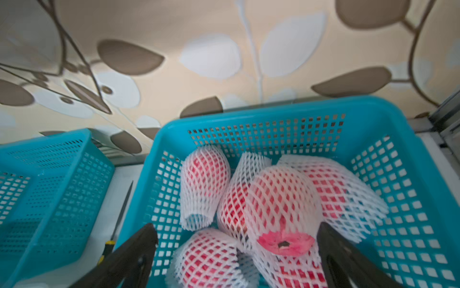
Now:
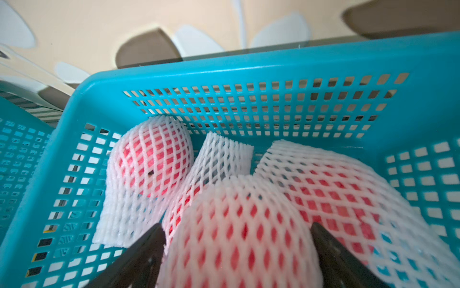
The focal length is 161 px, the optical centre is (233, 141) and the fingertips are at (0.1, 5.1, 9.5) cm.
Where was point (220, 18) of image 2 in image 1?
[249, 90]
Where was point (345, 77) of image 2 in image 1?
[317, 116]
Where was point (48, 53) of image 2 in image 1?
[139, 111]
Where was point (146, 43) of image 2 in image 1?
[204, 103]
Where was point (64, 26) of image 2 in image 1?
[160, 97]
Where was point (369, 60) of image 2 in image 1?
[325, 108]
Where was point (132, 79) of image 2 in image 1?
[195, 123]
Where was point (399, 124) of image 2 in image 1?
[351, 139]
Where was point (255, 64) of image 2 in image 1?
[269, 112]
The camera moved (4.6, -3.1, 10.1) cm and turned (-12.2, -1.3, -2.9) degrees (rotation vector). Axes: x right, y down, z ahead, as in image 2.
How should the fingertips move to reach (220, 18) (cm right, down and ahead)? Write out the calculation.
In image 1: (249, 90)
Lens distortion: small
Without the rotation = (249, 90) rotated by (12.2, 1.3, 2.9) degrees = (258, 50)
Disparity in x = 258 − 220 = 38 px
Pixels from centre = 258 − 233 = 25 px
Depth = (focal length × move right − pixels from centre × move ahead) ÷ disparity = (161 × 4.6 − 25 × 10.1) ÷ 38 = (740.6 − 252.5) ÷ 38 = 488.1 ÷ 38 = 12.8 cm
Right of the camera ≈ -1.0 cm
Down from the camera ≈ -9.0 cm
Offset = (right, down, depth) − fingertips = (-1.0, -9.0, 12.8) − (0.1, 5.1, 9.5) = (-1.1, -14.1, 3.3) cm
Would the fingertips close on that exact spot? no
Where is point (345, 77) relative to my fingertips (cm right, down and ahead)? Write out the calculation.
In image 1: (317, 116)
Lens distortion: small, but non-square pixels can throw off triangulation
Depth by eye ≈ 11.7 cm
Right of the camera ≈ 8.1 cm
Down from the camera ≈ -4.3 cm
Offset = (right, down, depth) − fingertips = (8.1, -4.3, 11.7) − (0.1, 5.1, 9.5) = (8.0, -9.4, 2.2) cm
Would the fingertips close on that exact spot? no
